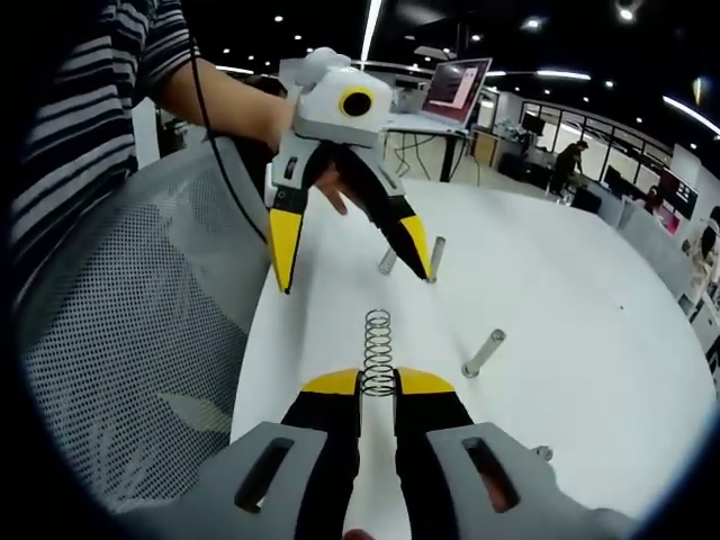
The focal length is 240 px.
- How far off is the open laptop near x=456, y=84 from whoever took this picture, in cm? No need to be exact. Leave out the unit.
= 54
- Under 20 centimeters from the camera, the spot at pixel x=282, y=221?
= Yes.
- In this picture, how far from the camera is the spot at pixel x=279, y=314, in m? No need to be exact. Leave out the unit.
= 0.23
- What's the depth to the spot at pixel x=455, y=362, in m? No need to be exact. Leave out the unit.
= 0.20
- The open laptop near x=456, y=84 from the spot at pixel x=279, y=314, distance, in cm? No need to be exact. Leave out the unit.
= 78
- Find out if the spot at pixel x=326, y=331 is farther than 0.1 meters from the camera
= Yes.
